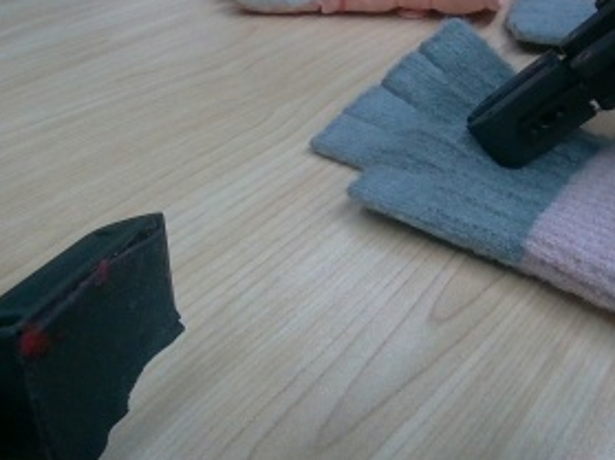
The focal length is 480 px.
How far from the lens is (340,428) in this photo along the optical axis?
0.410ft

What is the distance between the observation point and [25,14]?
1.205 feet

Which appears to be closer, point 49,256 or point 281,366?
point 281,366

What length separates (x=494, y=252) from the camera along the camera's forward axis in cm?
15.1

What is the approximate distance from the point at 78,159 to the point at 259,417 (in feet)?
0.501

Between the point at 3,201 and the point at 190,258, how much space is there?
0.091 metres

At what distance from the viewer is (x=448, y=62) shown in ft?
0.687

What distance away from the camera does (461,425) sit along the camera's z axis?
0.398ft

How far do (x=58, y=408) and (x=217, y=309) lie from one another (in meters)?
0.088

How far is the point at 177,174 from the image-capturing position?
20.9cm

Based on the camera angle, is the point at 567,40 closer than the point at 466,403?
No

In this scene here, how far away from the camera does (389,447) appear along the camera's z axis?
12.0 cm

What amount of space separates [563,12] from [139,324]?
0.307m

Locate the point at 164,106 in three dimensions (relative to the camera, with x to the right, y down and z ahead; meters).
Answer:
(-0.072, -0.063, 0.252)

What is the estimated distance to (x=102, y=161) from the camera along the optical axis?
8.71 inches

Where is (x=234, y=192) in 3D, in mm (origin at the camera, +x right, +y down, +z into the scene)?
(-29, -15, 197)

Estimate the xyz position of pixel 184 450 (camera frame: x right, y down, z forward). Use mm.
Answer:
(-31, 56, 126)

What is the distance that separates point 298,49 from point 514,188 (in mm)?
177

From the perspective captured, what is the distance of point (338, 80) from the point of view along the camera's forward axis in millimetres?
259

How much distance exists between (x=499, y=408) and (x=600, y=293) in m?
0.047

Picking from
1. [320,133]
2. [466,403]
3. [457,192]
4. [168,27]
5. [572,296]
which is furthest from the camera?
[168,27]

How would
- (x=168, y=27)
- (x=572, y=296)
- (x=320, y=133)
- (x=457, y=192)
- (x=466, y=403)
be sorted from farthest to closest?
(x=168, y=27)
(x=320, y=133)
(x=457, y=192)
(x=572, y=296)
(x=466, y=403)

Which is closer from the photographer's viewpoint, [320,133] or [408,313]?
[408,313]
